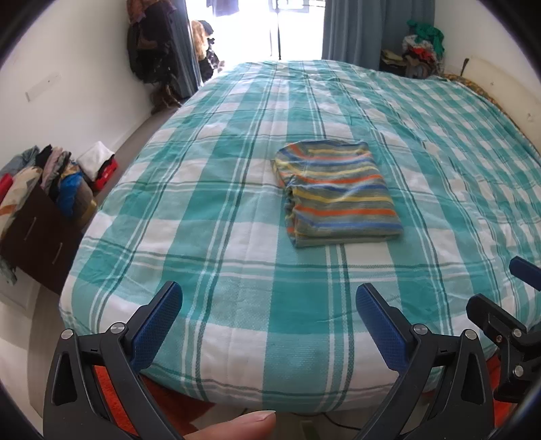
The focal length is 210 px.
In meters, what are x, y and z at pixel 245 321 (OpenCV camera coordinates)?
(-0.027, 0.115, 0.231)

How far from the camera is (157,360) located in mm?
198

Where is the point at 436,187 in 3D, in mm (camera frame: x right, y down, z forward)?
(396, -87, 365)

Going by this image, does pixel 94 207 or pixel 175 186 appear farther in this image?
pixel 94 207

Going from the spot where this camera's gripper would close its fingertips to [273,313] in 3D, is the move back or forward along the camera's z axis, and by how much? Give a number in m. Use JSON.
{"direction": "forward", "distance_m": 0.104}

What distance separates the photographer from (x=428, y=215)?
1.037ft

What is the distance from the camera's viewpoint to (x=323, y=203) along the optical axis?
32.3 cm

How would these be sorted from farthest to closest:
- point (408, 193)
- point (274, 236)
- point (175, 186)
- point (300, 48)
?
point (300, 48), point (175, 186), point (408, 193), point (274, 236)

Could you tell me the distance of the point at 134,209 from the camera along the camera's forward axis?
1.238ft

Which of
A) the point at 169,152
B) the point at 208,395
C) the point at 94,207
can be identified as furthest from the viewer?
the point at 94,207

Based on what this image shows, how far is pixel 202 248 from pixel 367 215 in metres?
0.261

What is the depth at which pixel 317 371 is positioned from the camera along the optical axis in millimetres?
183

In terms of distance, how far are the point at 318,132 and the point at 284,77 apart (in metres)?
0.629

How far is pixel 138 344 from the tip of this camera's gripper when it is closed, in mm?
87

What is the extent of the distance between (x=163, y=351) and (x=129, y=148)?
1929 mm

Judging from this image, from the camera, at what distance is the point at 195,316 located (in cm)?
23.7

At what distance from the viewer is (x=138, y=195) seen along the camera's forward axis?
39.9cm

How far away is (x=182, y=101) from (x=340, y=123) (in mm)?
2183

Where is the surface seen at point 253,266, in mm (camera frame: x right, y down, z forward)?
(-20, 57, 280)

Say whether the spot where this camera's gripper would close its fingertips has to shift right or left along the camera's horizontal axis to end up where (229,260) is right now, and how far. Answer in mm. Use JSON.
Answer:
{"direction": "left", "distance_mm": 55}

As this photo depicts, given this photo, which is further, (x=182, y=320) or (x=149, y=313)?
(x=182, y=320)

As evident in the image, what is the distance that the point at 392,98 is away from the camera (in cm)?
73.4

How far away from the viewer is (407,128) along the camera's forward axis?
53.7cm

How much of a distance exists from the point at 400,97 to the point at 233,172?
0.983 m

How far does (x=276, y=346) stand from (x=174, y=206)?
1.002ft

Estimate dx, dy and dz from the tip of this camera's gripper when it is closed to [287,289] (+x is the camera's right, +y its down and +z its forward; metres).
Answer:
(0.025, 0.047, 0.124)

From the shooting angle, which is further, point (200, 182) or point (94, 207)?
point (94, 207)
